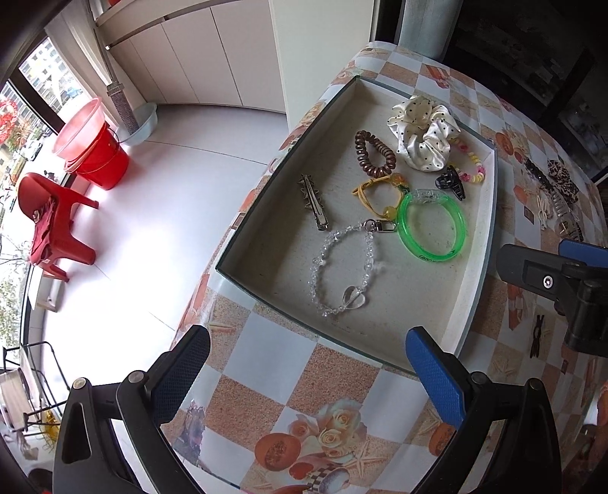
Relative to the camera, pixel column 293, row 416 sits at a depth of 18 cm.
Of the pair pixel column 227, row 125 and pixel column 325, row 166, the one farther out is pixel column 227, row 125.
The image puts pixel column 278, row 345 at a depth of 20 cm.
Pixel column 486, row 328 has a depth from the camera of 19 cm.
From the lens, pixel column 154, row 259 is about 84 cm away.
The range from the camera to pixel column 317, row 392 is 18 cm.
